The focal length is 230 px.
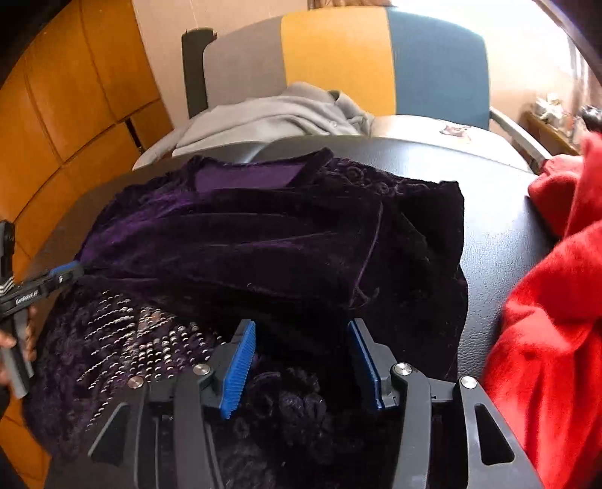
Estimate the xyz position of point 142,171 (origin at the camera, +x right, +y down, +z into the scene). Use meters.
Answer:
(-0.380, -0.226, 0.436)

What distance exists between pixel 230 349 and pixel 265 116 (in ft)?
2.143

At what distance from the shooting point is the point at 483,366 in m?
0.103

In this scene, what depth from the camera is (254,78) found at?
0.645 metres

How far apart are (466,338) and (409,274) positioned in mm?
65

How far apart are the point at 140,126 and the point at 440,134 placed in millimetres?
1369

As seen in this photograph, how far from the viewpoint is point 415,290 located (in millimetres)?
122

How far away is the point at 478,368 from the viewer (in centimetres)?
10.4

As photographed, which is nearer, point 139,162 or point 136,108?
point 139,162

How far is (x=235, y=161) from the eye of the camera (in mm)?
323

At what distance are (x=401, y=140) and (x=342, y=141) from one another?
0.309ft

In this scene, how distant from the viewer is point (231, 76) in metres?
0.653

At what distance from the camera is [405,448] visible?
3.9cm

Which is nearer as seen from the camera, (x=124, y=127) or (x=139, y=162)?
(x=139, y=162)

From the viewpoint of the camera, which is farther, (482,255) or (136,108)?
(136,108)

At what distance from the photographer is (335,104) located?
0.565 m

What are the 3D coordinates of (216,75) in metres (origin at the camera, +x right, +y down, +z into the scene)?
(-0.334, -0.761, 0.656)

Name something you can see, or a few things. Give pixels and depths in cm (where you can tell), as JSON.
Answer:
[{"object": "grey garment", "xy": [271, 117], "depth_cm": 54.6}, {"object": "chair", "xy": [376, 60]}]
